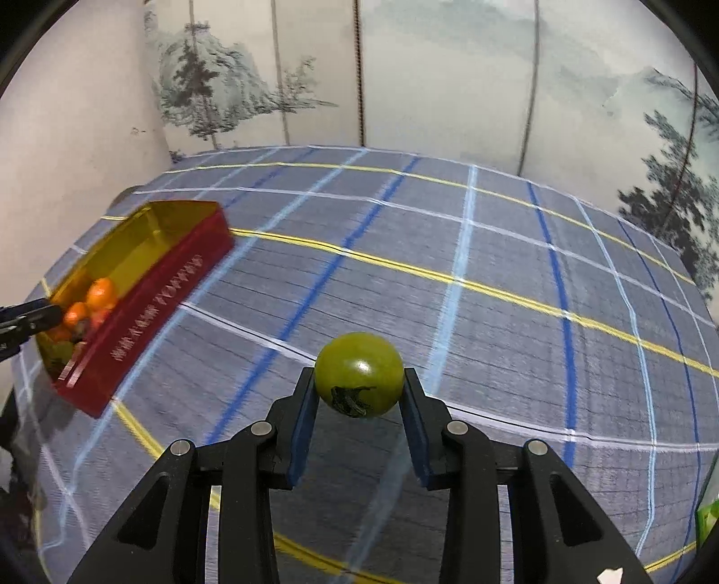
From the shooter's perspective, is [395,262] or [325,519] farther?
[395,262]

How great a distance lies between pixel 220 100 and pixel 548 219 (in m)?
1.464

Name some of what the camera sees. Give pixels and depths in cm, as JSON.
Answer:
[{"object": "green tomato", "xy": [358, 374], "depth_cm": 9.8}, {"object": "blue-grey checked tablecloth", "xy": [450, 270], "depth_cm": 22.9}, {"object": "box", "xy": [148, 288], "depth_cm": 17.6}]

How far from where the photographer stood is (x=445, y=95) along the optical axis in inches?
22.43

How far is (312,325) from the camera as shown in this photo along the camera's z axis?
0.638 feet

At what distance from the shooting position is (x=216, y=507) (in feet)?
0.356

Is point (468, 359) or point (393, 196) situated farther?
point (393, 196)

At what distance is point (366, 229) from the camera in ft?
0.899

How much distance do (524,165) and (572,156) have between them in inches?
6.18

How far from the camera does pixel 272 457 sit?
0.068m

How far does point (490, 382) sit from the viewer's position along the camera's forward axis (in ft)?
0.516

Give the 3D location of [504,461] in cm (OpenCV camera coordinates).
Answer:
(4.4, 4.6, 6.4)

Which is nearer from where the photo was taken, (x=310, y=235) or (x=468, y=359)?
(x=468, y=359)

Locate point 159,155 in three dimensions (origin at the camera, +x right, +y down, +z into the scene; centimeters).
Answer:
(-131.0, -99.4, 128.1)

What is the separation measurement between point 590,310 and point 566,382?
0.095 m

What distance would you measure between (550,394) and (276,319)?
0.204m

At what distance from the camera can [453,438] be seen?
70mm

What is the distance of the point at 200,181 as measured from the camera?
43.9 cm
